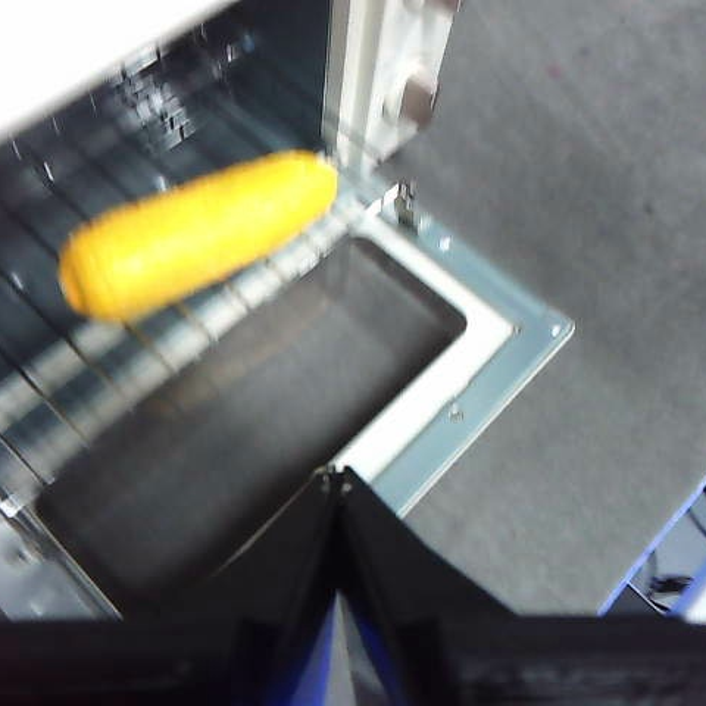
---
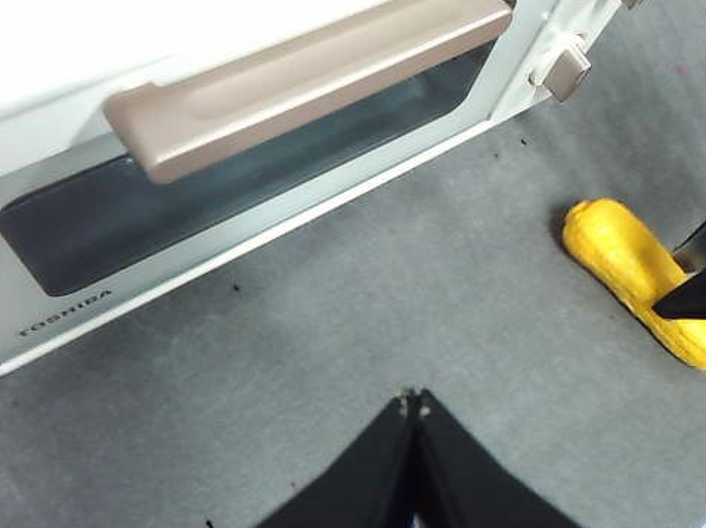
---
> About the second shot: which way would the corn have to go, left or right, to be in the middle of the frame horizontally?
left
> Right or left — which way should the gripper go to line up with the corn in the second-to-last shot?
left
